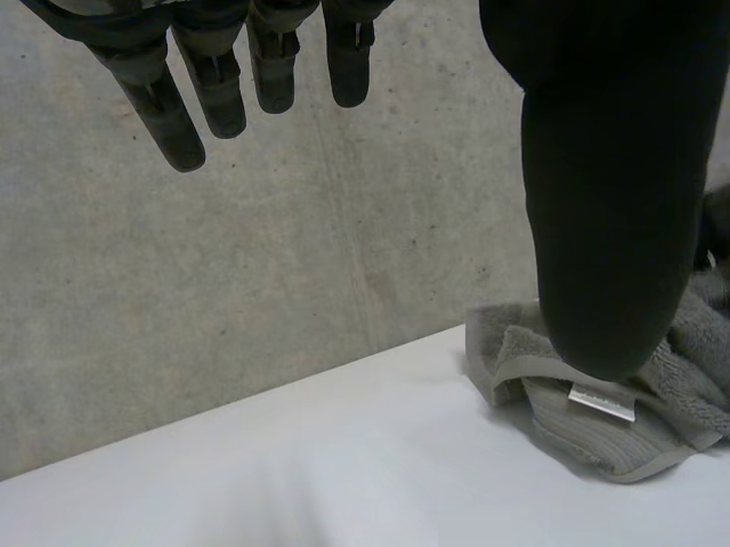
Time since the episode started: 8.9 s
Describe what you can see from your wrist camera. Black robotic fingers hang down from the top of the view, with a larger dark thumb-like digit on the right. Below them is a plain white surface with a crumpled grey towel on the right side. A grey floor or wall with a concrete look fills the background.
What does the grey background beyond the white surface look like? It is mottled like concrete, with faint streaks and small dark specks.
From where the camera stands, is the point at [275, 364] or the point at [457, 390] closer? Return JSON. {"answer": "point at [457, 390]"}
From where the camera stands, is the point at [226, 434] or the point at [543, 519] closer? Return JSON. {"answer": "point at [543, 519]"}
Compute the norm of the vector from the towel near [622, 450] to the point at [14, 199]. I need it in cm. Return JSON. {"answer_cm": 68.6}
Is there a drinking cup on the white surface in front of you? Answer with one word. No
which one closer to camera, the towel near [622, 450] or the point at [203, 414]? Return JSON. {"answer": "towel near [622, 450]"}
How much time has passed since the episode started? 8.9 seconds
